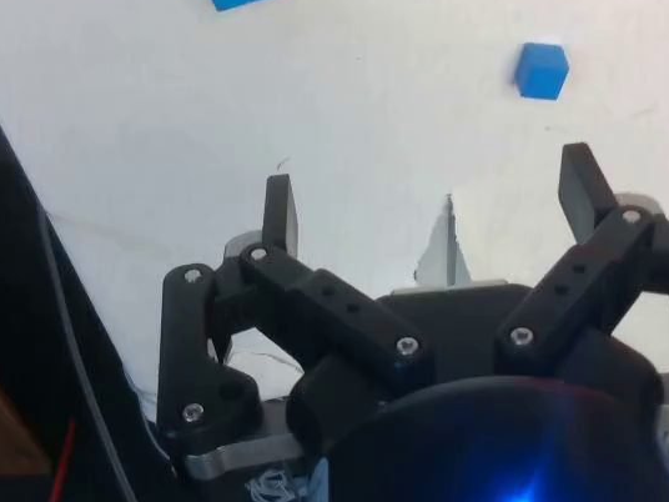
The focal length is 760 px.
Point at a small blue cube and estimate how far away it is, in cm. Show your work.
Pixel: (543, 66)
Opposite edges: (539, 97), (544, 44)
Size in the image = sqrt((544 - 539)^2 + (97 - 44)^2) = 53 px
True size: about 3.9 cm
Depth = focal length * true size / size in the image = 760 * 3.9 / 53 = 55.9 cm
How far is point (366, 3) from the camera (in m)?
0.57
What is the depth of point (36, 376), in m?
1.38
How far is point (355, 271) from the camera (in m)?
0.78
